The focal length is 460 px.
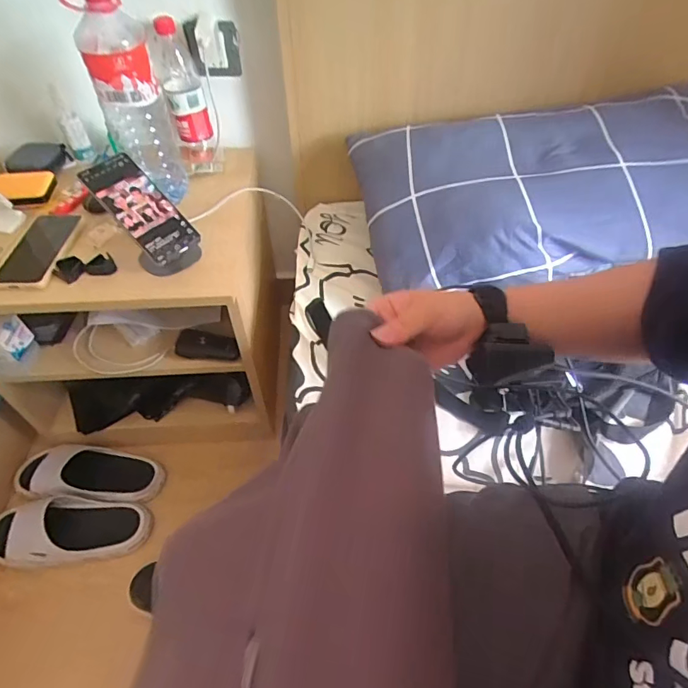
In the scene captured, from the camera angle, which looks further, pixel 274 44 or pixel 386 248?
pixel 274 44

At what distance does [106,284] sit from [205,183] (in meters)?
0.292

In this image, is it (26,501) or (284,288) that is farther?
(284,288)

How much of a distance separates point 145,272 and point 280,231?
1.783 feet

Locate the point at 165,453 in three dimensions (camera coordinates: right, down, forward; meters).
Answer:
(-0.383, 0.234, 1.015)

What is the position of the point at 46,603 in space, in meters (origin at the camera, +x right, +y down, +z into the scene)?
(-0.523, 0.456, 0.849)

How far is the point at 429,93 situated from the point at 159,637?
1.117 meters

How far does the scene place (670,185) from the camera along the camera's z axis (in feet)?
2.151

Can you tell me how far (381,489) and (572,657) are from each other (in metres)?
0.166

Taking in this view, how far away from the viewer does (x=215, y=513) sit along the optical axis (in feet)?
1.217

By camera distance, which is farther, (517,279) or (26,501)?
(26,501)

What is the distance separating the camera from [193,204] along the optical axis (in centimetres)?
84.8

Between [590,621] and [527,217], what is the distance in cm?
48.0

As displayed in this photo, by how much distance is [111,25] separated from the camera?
2.153 feet

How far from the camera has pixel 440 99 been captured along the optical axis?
109.0 centimetres

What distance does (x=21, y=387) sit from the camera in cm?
89.4

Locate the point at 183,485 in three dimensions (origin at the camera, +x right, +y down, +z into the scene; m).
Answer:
(-0.333, 0.295, 0.987)

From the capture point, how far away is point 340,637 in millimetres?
339

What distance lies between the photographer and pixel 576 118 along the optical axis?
0.745 meters

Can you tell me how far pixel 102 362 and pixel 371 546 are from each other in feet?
2.196

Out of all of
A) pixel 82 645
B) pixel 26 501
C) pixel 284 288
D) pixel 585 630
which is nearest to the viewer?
pixel 585 630

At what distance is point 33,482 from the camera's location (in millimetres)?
936

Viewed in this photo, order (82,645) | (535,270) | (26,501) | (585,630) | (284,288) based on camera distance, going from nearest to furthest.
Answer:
1. (585,630)
2. (535,270)
3. (82,645)
4. (26,501)
5. (284,288)
